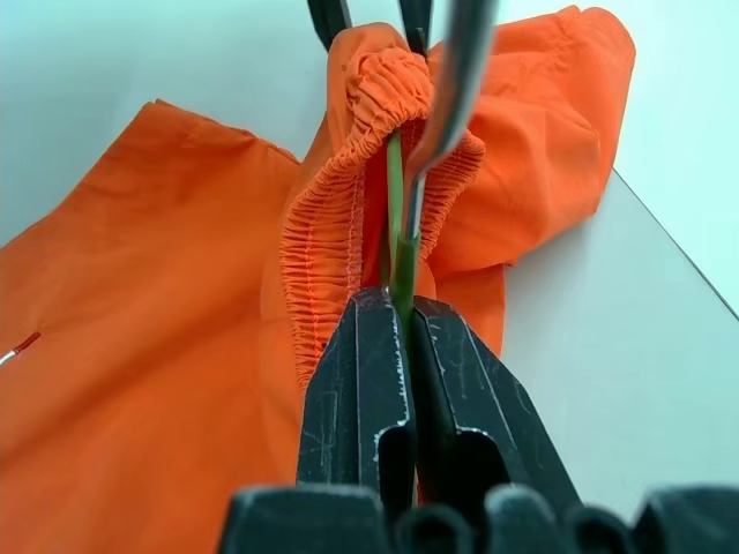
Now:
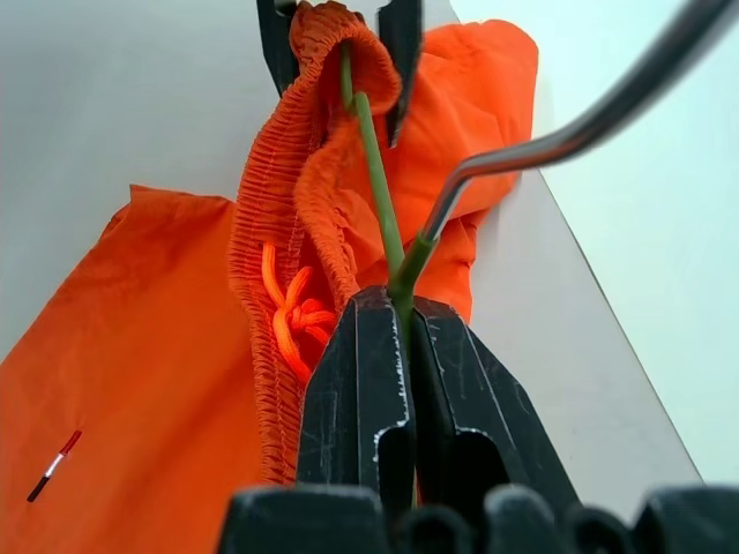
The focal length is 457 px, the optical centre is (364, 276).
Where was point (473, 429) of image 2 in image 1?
on the gripper
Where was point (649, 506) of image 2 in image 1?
on the gripper
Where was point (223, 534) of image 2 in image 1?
on the gripper
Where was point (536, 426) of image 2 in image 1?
on the gripper
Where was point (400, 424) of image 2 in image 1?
on the gripper
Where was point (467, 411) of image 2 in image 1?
on the gripper
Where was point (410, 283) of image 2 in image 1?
on the gripper
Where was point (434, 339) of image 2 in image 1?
on the gripper
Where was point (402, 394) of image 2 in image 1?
on the gripper
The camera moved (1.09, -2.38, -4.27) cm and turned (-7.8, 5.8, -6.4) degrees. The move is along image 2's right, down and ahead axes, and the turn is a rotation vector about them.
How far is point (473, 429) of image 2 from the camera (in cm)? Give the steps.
Match in image 1: it moves with the camera, so can't triangulate
Estimated depth ≈ 5.8 cm
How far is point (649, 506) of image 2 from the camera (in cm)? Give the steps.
Match in image 1: it moves with the camera, so can't triangulate
Estimated depth ≈ 5.0 cm
